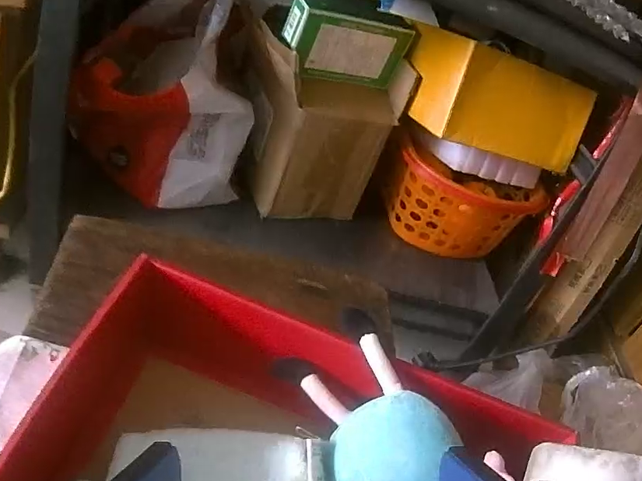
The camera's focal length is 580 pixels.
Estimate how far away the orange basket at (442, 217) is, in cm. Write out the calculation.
Physical size ≈ 17.6 cm
Opposite edges: (384, 181), (510, 230)
Apparent size = √((510 − 384)² + (230 − 181)²) = 135 px
Depth = focal length × physical size / apparent size = 580 × 17.6 / 135 = 75.6 cm
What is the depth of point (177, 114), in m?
0.545
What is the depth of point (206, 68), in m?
0.552
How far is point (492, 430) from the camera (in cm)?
33.0
